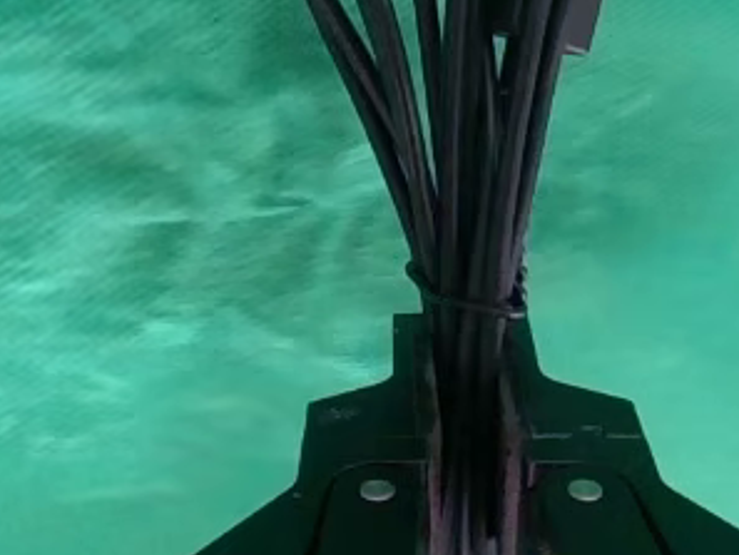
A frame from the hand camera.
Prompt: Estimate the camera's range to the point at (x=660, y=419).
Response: Approximately 8.6 inches.

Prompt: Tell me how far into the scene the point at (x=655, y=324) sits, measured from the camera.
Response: 8.3 inches, roughly.

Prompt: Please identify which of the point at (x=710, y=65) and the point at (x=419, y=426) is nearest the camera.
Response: the point at (x=419, y=426)

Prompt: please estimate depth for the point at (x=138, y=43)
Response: Maybe 6.9 inches.

